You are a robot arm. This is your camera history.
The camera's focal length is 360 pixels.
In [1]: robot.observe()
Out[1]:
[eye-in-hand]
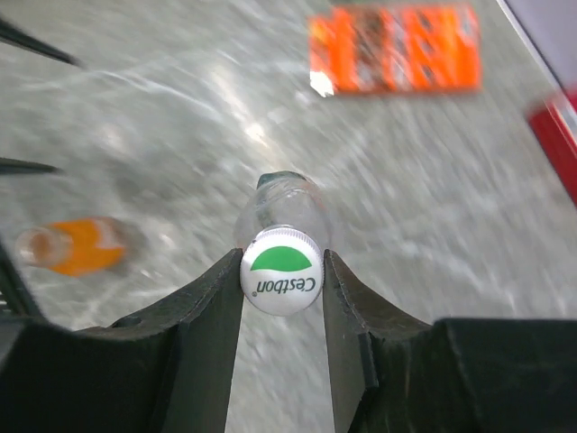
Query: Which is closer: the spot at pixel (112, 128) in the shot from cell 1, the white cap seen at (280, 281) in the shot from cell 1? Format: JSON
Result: {"estimate": "white cap seen at (280, 281) in the shot from cell 1"}
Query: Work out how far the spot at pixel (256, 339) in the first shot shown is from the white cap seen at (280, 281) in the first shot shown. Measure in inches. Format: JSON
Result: {"estimate_in": 12.9}
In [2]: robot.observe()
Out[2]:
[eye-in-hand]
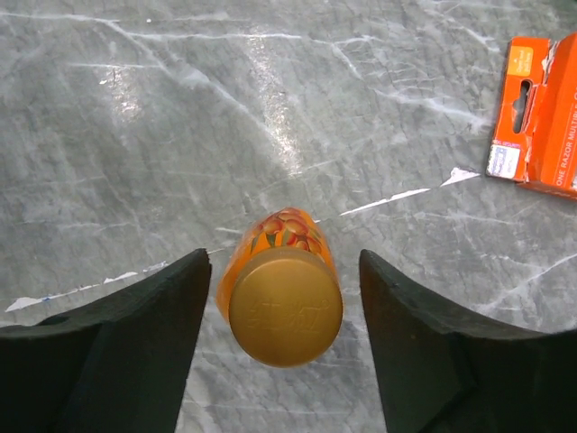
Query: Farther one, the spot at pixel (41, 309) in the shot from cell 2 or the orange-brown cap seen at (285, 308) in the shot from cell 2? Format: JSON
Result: {"estimate": "spot at pixel (41, 309) in the shot from cell 2"}
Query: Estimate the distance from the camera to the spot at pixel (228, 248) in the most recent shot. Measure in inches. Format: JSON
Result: {"estimate_in": 9.2}
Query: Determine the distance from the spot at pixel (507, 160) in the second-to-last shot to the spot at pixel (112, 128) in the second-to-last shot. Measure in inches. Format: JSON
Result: {"estimate_in": 19.9}
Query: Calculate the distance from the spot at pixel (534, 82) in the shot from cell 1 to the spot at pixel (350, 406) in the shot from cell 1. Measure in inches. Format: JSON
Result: {"estimate_in": 21.0}
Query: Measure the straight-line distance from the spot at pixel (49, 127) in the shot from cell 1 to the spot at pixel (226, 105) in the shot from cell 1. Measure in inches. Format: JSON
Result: {"estimate_in": 8.9}
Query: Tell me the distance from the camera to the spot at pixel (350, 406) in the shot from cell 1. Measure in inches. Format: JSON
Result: {"estimate_in": 2.7}
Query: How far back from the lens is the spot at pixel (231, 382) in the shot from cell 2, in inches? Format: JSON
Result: {"estimate_in": 9.3}
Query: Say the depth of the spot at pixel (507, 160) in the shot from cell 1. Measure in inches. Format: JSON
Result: {"estimate_in": 17.8}
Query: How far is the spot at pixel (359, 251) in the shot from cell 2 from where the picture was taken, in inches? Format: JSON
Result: {"estimate_in": 9.4}
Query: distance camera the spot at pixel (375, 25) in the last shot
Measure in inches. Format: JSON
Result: {"estimate_in": 9.3}
